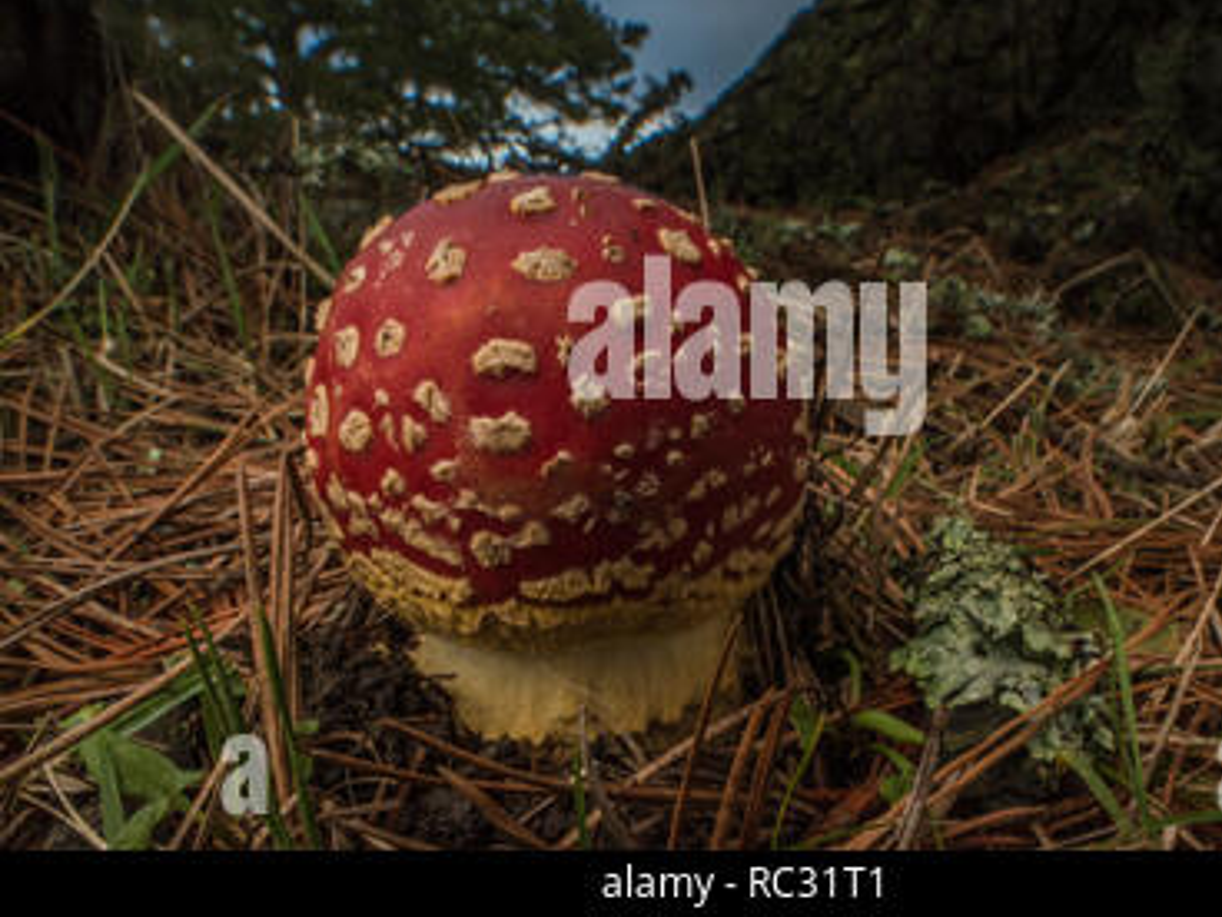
width of the fly agaric mushroom at pixel [539, 460]?
82 mm.
Out of the green grass blade at pixel [1127, 706] and the white mushroom stem at pixel [576, 679], which one is the farther away?
The white mushroom stem.
The white mushroom stem at pixel [576, 679] — how long is it?
49 mm.
